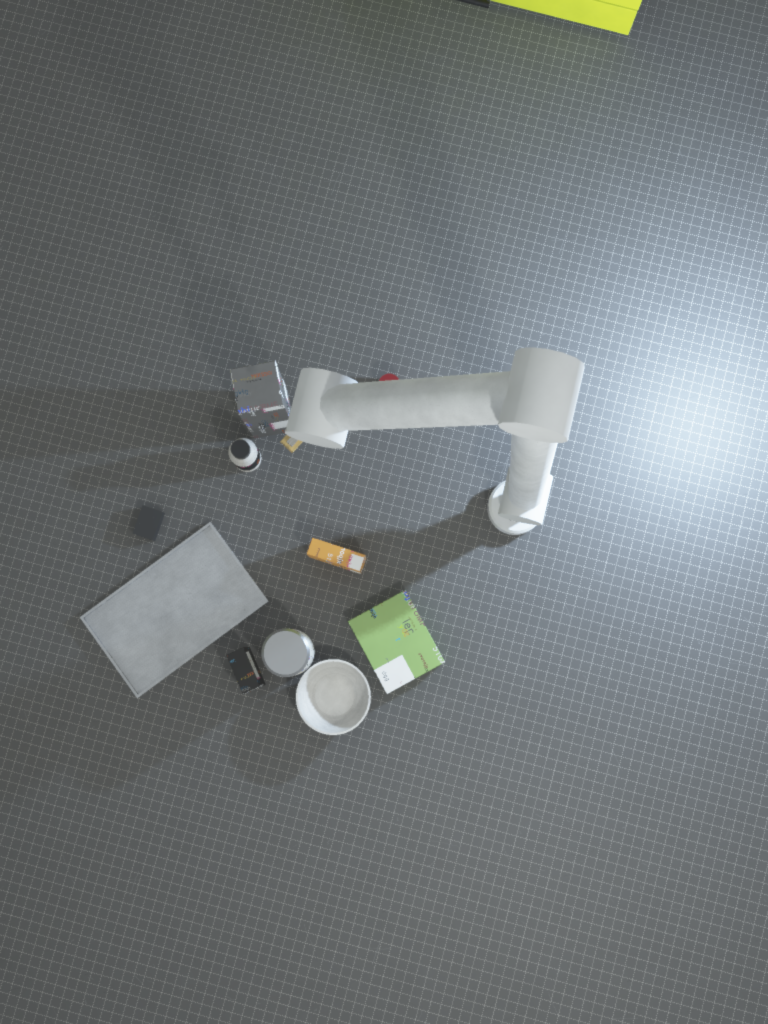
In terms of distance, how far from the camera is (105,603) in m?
1.87

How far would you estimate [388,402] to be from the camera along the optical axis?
3.913 feet

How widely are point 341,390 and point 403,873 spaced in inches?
35.86

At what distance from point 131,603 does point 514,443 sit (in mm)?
843

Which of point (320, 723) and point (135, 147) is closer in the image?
point (320, 723)

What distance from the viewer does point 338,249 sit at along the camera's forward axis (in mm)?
1936

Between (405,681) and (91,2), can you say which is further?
(91,2)

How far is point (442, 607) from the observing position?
1.87m

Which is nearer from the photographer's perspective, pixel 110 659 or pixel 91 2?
pixel 110 659

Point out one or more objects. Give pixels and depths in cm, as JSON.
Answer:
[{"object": "tray", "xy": [174, 609], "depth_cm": 186.6}, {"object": "box", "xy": [336, 555], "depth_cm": 181.1}]

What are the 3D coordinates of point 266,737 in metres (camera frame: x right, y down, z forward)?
(-0.188, 0.361, 1.845)

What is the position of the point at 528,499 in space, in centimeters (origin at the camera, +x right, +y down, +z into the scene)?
(19.9, -1.7, 158.7)

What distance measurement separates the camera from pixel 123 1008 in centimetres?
179.9

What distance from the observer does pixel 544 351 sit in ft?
3.52

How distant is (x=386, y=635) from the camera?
1830mm

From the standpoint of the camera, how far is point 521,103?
6.443 ft

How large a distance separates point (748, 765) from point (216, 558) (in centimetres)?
91.6

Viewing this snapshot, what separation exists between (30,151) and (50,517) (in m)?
0.63
